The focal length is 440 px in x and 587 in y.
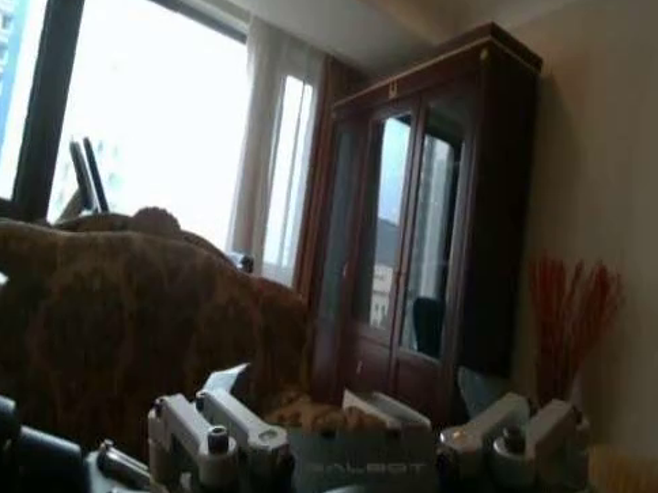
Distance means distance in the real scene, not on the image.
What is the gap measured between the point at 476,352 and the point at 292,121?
6.570 ft

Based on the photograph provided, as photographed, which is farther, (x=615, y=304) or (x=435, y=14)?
(x=435, y=14)

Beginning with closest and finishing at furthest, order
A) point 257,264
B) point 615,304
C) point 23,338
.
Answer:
point 23,338 → point 615,304 → point 257,264

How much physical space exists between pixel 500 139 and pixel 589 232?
0.52 m

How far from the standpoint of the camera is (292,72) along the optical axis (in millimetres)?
3479

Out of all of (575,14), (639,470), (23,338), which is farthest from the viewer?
(575,14)

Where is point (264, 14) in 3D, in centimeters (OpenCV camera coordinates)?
(-45.3, -123.3, 309.2)

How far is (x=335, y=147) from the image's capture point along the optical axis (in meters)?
3.43

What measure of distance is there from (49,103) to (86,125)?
237 mm

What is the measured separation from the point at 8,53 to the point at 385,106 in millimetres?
2450

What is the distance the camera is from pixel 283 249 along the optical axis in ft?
11.45

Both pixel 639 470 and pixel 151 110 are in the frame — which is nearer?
pixel 639 470

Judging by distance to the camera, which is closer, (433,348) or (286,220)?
(433,348)

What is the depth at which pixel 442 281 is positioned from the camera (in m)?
2.25

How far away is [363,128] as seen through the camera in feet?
10.13

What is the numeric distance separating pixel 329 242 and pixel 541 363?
1.71 meters

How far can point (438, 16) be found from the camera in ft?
9.89

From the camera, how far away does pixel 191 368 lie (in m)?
1.21

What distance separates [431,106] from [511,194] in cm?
57.7

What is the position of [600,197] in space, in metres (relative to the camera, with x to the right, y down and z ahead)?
(1.238, -0.168, 2.001)

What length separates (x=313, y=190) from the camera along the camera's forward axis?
346.3 centimetres

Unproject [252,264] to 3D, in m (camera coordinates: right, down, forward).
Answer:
(-0.427, 0.072, 2.482)

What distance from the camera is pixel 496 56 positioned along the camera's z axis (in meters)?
2.19
